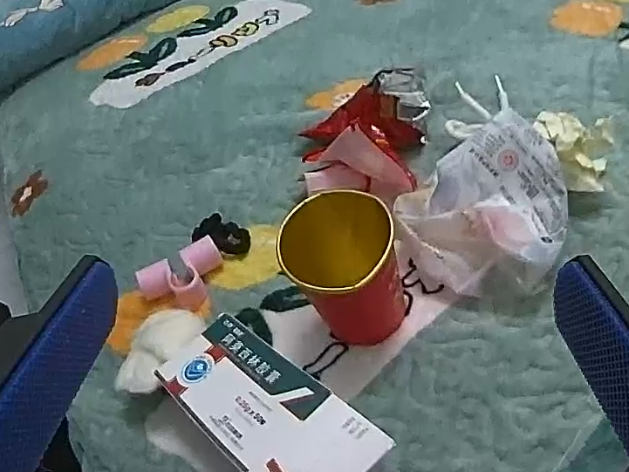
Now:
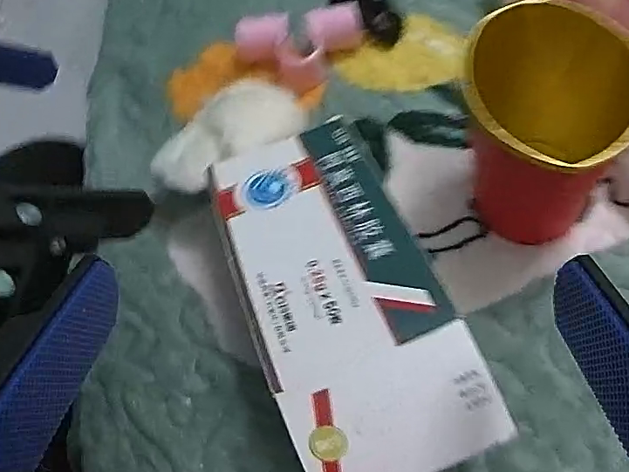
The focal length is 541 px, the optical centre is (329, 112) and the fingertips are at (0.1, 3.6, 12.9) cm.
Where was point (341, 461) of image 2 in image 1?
out of view
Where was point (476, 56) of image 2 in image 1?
[284, 249]
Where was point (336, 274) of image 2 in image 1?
[253, 398]
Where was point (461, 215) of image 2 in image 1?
[327, 344]
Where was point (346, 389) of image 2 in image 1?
[284, 454]
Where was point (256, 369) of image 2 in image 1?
out of view
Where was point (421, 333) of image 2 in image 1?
[313, 409]
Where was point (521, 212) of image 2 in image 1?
[355, 326]
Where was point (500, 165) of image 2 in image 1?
[330, 304]
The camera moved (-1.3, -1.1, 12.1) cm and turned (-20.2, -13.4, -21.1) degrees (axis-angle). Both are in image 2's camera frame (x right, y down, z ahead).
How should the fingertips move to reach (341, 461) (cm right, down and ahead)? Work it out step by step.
Match in image 1: out of view, so can't triangulate
Depth by eye ≈ 12.9 cm
Right of the camera ≈ 0.3 cm
Down from the camera ≈ 9.8 cm
From the fingertips = (right, down, depth) − fingertips = (0.3, 9.8, 12.9) − (0.1, 3.6, 12.9) = (0.2, 6.2, 0.0) cm
Between the fingers? no
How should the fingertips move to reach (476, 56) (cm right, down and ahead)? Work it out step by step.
Match in image 1: (284, 249)
Lens distortion: too large to triangulate
Depth by eye ≈ 18.4 cm
Right of the camera ≈ 5.2 cm
Down from the camera ≈ -2.0 cm
From the fingertips = (right, down, depth) − fingertips = (5.2, -2.0, 18.4) − (0.1, 3.6, 12.9) = (5.1, -5.6, 5.5) cm
Between the fingers? no
